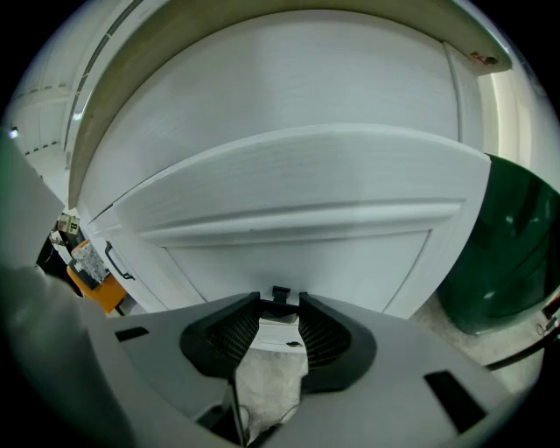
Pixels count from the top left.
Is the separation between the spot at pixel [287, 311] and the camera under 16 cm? Yes
